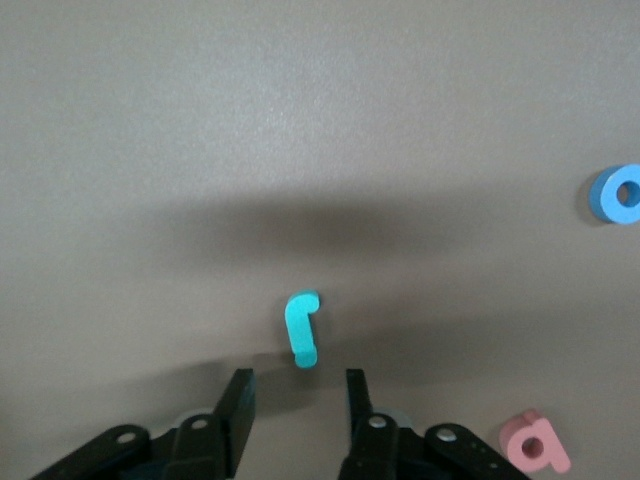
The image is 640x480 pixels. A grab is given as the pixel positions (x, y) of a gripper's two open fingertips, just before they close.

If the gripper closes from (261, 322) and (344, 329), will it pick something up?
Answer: Yes

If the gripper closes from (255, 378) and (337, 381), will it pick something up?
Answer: No

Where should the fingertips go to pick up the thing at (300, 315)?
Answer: [[262, 326], [343, 326]]

